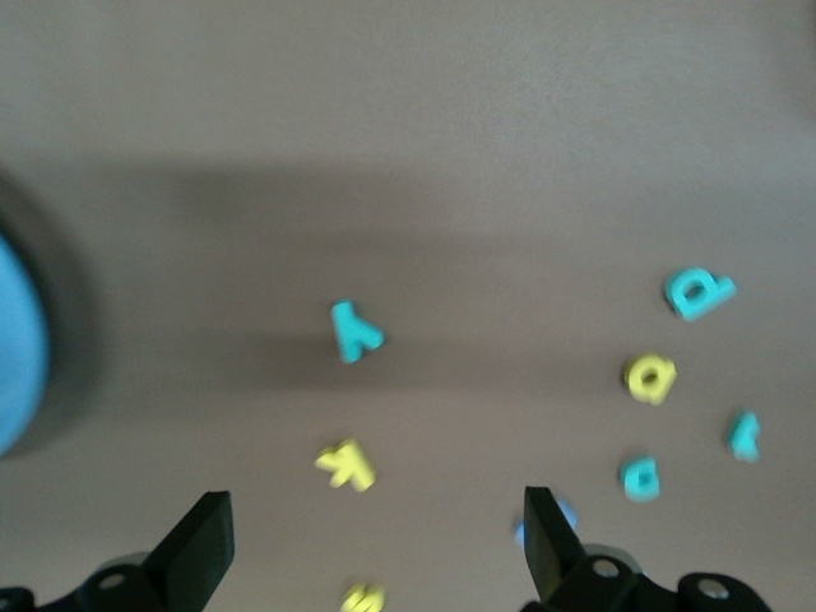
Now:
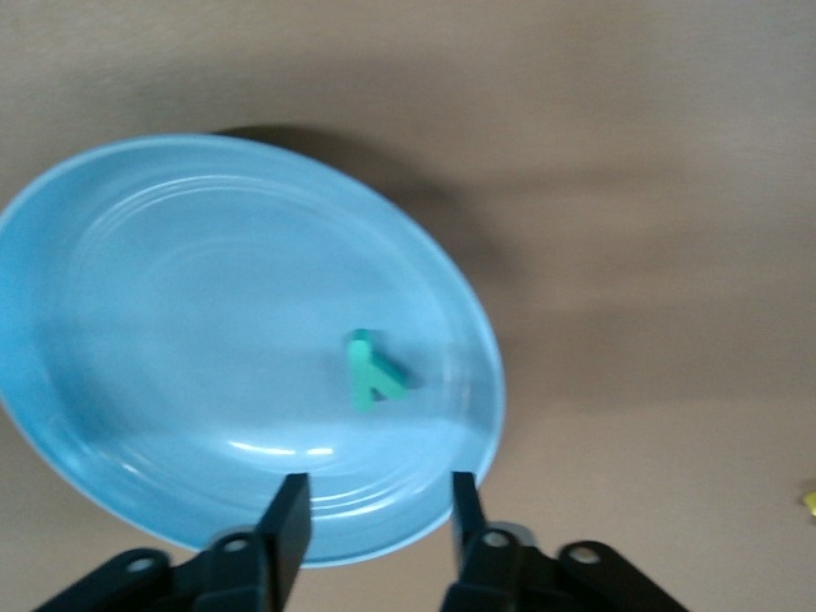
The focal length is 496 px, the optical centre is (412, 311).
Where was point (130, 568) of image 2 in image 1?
on the gripper
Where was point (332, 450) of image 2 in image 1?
out of view
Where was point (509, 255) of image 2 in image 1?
[63, 236]
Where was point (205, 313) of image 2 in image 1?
out of view
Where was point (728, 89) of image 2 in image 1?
[180, 145]
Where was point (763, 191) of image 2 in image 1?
[219, 212]
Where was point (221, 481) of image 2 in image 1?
out of view
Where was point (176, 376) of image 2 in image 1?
out of view
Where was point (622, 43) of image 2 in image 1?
[109, 107]
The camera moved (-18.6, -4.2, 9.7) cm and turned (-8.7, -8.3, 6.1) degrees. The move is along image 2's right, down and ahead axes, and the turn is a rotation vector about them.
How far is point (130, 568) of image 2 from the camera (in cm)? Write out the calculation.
In image 1: it moves with the camera, so can't triangulate
Estimated depth ≈ 10.4 cm
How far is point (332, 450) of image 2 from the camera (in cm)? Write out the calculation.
In image 1: out of view, so can't triangulate
Estimated depth ≈ 22.2 cm
